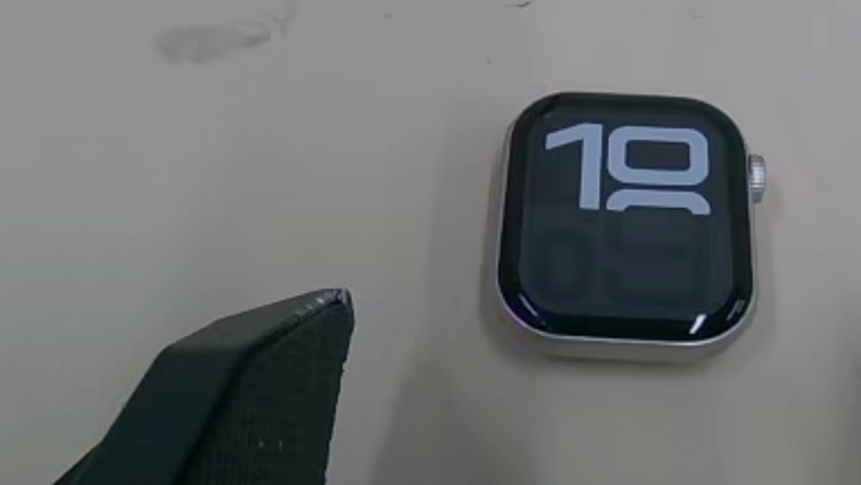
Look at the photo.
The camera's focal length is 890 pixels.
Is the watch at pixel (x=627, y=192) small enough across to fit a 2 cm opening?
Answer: No
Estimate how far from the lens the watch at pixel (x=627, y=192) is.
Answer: Around 0.126 m
